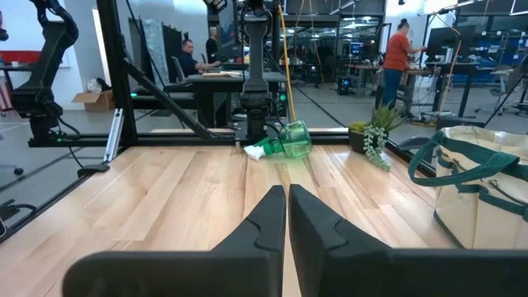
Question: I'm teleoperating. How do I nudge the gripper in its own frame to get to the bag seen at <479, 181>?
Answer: right 231 mm, down 80 mm, forward 167 mm

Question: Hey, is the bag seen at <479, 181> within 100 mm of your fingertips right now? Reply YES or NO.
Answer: NO

